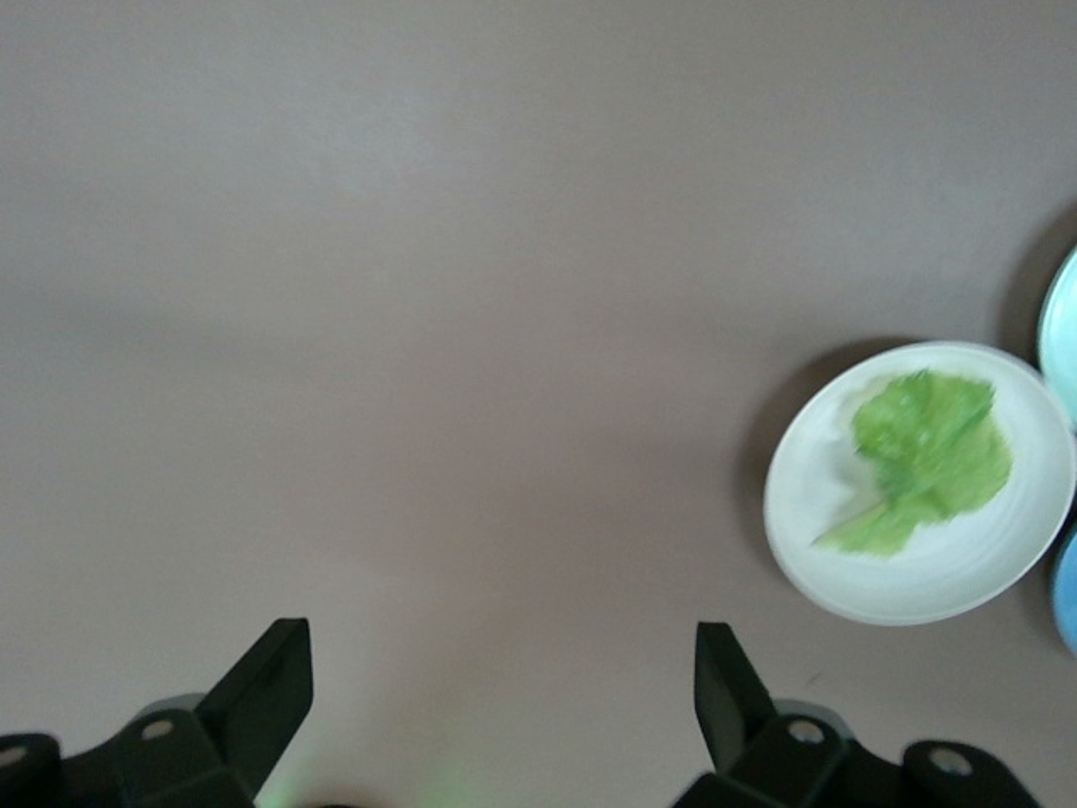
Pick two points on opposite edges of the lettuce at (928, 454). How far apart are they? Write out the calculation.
Actual size ≈ 14.2 cm
Edges: (899, 550), (952, 376)
Apparent size = √((952 - 899)² + (550 - 376)²) = 182 px
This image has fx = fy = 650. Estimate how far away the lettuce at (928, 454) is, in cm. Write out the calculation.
Depth = focal length × actual size / apparent size = 650 × 14.2 / 182 = 50.7 cm
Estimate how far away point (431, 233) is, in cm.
47.3
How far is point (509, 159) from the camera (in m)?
0.457
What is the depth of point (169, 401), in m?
0.519
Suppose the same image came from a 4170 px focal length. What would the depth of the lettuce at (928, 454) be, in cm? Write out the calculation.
Depth = focal length × actual size / apparent size = 4170 × 14.2 / 182 = 325.4 cm
